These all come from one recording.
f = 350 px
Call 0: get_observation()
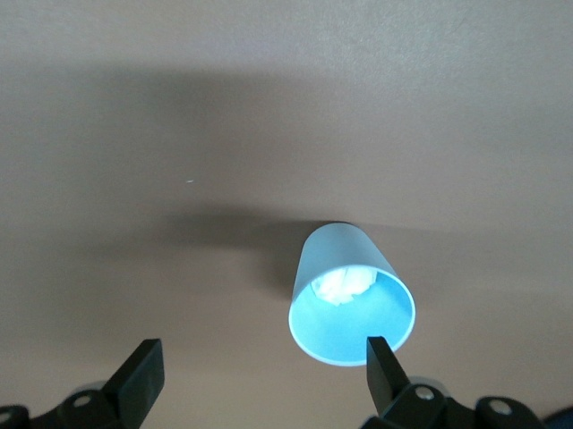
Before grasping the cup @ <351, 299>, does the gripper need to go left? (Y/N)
N
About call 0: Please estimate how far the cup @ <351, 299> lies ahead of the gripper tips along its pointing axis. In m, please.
0.101 meters
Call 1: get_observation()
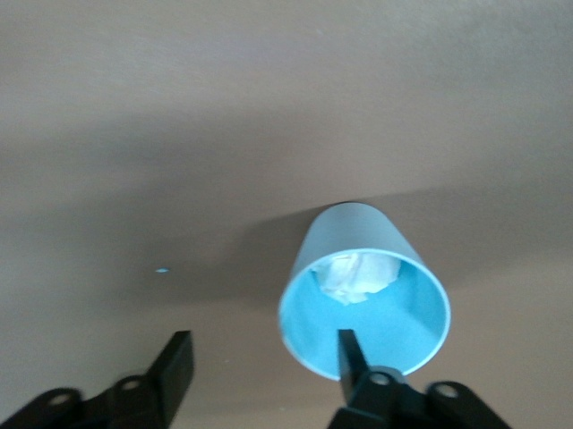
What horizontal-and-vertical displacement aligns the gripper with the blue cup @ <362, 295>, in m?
right 0.057 meters, then up 0.005 meters
